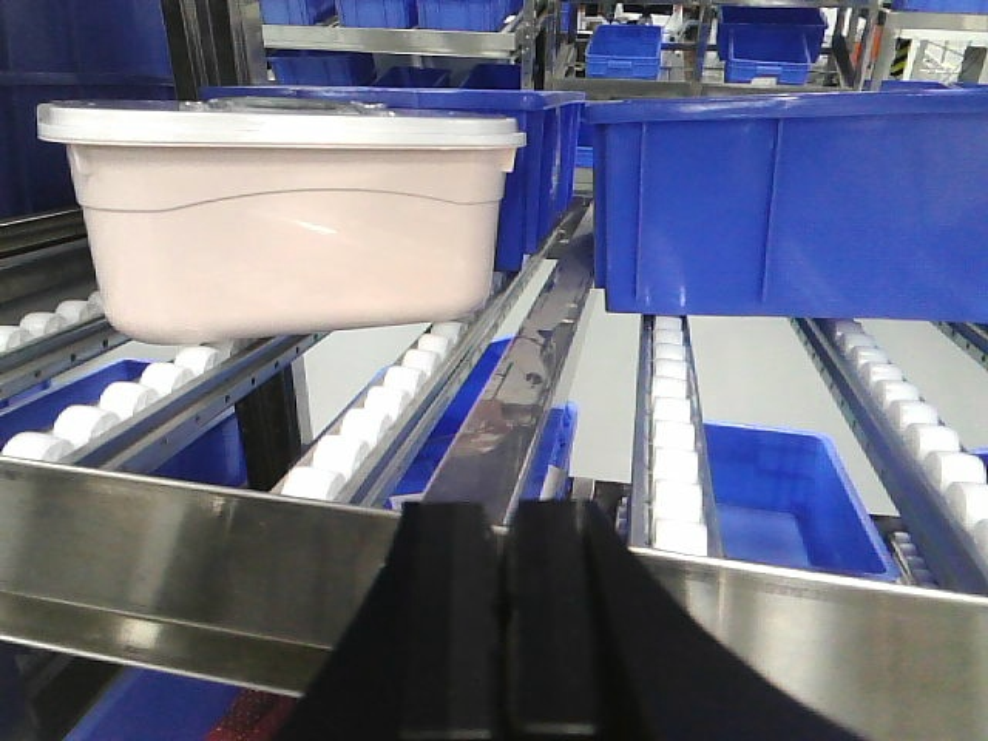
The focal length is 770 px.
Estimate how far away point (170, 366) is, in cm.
48.6
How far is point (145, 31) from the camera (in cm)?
94.4
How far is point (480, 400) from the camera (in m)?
0.401
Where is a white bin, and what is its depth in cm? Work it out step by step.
Pixel: (294, 215)
Endpoints: (87, 225), (498, 215)
Size in the image = √((498 - 87)² + (225 - 215)²) = 411 px
True size ≈ 27.0 cm
Depth = focal length · true size / size in the image = 770 · 27.0 / 411 = 50.6 cm
